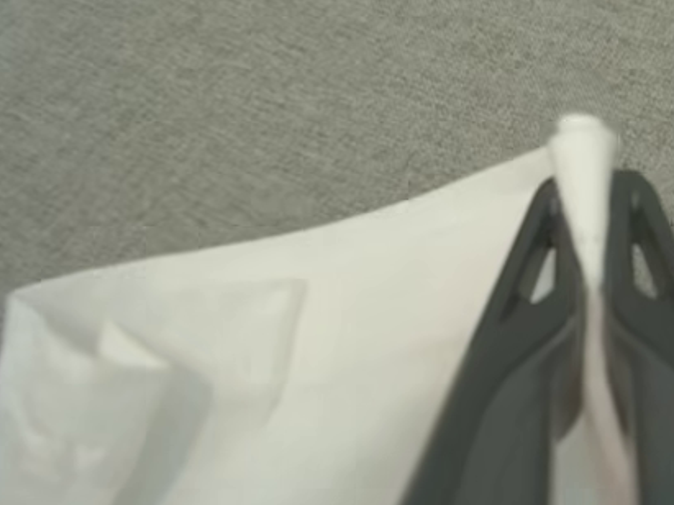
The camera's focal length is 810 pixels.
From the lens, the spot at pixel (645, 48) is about 6 inches away.
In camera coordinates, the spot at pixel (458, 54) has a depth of 6 inches.
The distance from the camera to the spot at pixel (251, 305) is 5 inches.
